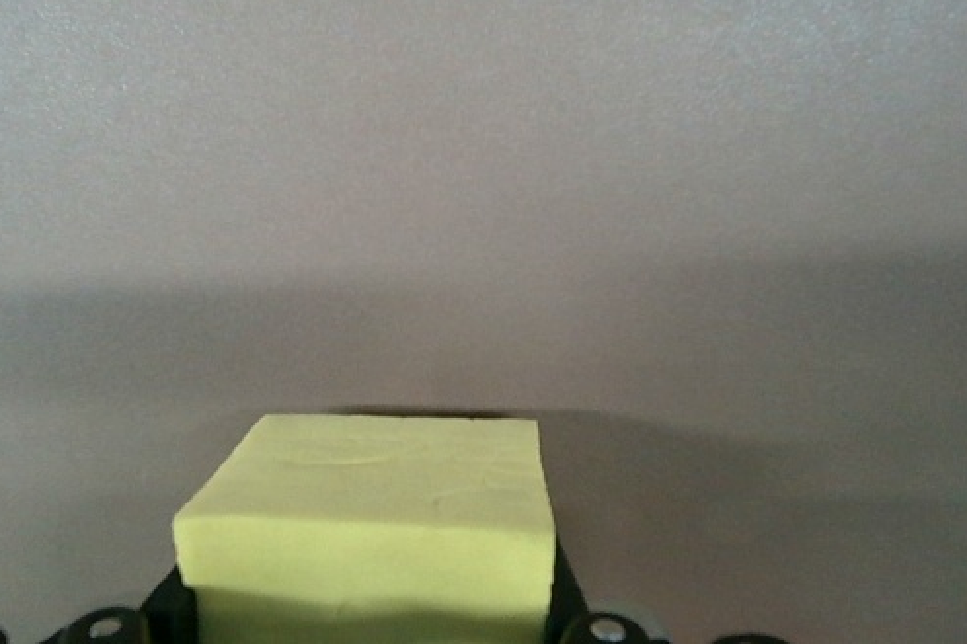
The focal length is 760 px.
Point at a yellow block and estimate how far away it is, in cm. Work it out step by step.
Location: (365, 557)
Edge pixels: (188, 584), (550, 584)
Size in the image = 550 − 188 = 362 px
Actual size ≈ 5.9 cm
Depth = focal length × actual size / size in the image = 760 × 5.9 / 362 = 12.4 cm
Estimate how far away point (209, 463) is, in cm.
20.4
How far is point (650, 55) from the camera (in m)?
0.175
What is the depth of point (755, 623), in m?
0.195
